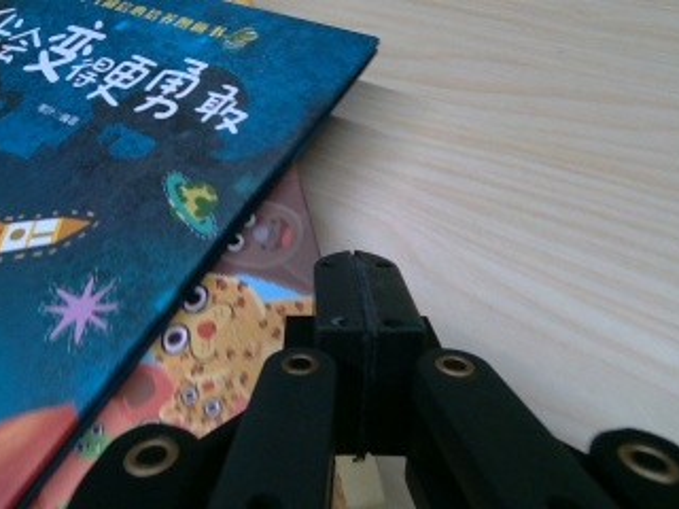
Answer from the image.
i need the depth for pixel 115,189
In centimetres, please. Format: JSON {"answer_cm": 15.2}
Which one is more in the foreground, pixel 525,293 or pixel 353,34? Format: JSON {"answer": "pixel 525,293"}
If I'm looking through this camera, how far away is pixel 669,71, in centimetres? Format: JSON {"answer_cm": 21.2}
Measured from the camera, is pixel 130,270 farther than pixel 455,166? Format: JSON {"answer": false}
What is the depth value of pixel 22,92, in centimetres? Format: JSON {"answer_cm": 18.1}
